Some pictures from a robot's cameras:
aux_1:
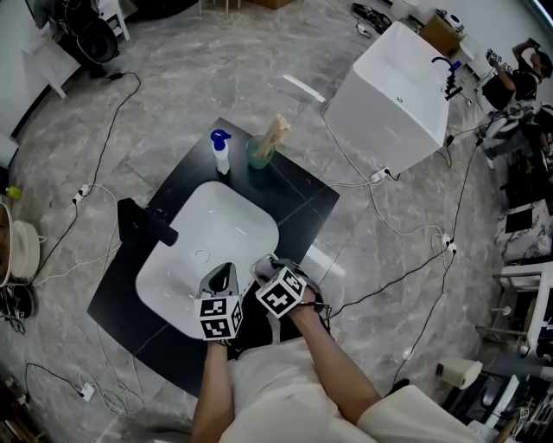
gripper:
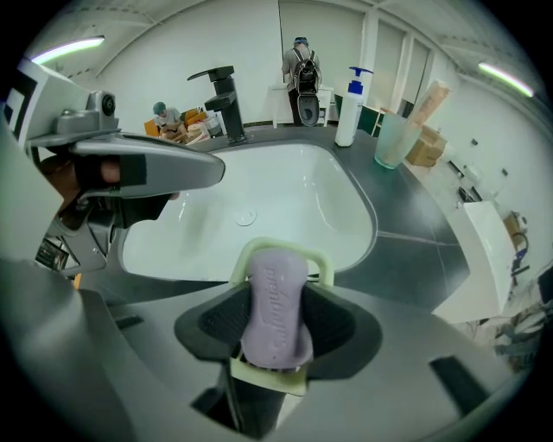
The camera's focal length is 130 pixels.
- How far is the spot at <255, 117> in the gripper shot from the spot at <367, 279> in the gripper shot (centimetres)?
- 296.0 cm
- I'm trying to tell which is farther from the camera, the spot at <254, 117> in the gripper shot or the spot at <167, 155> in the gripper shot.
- the spot at <254, 117> in the gripper shot
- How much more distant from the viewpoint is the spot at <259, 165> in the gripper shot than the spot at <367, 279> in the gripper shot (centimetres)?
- 18.0 cm
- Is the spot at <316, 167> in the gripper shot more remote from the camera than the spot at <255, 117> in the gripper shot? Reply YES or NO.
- NO
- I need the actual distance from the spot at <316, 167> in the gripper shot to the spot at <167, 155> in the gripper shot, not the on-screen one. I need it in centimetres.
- 28.5 cm
